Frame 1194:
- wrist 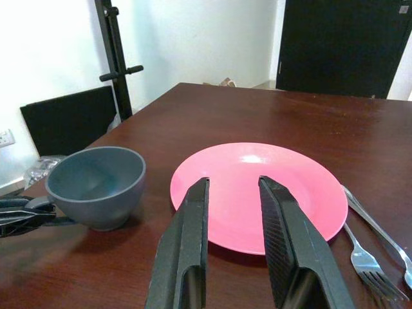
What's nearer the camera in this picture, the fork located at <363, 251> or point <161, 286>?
The closer one is point <161, 286>.

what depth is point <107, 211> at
25.8 centimetres.

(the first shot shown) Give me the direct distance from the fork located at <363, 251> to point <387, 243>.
Approximately 3.5 centimetres.

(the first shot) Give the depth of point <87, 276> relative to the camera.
The camera is 24.7 centimetres from point <87, 276>.

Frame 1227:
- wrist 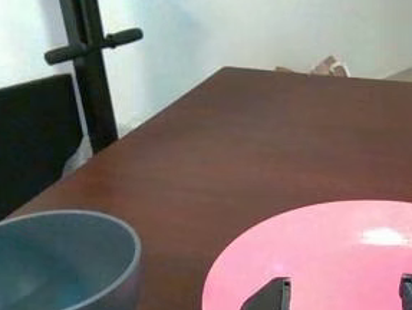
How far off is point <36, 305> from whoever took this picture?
I'd estimate 32.4 centimetres.

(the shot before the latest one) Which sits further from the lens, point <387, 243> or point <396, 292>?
That's point <387, 243>.

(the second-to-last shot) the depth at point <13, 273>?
It's roughly 24.9 centimetres from the lens.

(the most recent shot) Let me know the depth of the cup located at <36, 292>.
Looks like 32.7 centimetres.

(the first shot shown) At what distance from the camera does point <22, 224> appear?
23.3 centimetres.

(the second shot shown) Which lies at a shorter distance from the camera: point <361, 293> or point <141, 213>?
Point <361, 293>, it seems.

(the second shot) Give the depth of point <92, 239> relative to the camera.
The camera is 33.0 centimetres from point <92, 239>.

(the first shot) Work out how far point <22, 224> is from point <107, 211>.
7.4 centimetres or so.

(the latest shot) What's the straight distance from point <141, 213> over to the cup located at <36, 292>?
Close to 15.1 centimetres.

